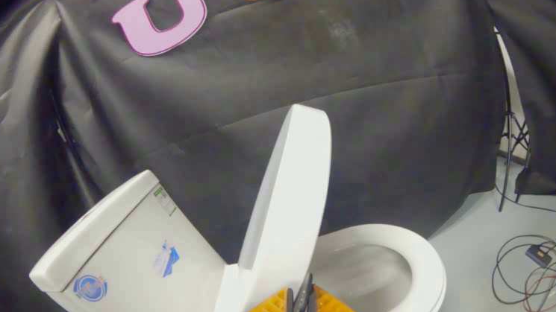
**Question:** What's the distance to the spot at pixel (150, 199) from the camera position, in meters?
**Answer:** 0.432 meters.

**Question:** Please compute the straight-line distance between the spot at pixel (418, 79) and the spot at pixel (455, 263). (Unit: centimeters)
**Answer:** 76.6 centimeters.

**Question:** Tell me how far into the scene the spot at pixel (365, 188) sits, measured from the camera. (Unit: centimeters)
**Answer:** 75.2 centimeters.

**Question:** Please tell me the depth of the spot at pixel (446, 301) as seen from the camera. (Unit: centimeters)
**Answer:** 51.2 centimeters.

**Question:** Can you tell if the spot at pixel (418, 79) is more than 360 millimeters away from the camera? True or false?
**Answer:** True.

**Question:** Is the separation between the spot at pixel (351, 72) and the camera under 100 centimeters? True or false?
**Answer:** True.

